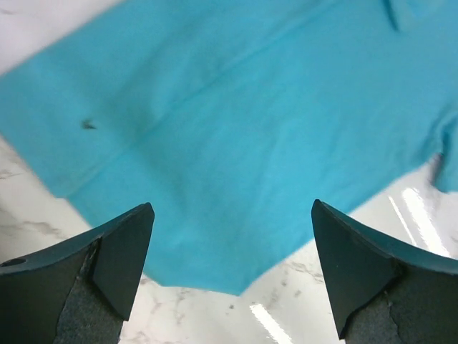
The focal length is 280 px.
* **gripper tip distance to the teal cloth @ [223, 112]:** 16 cm
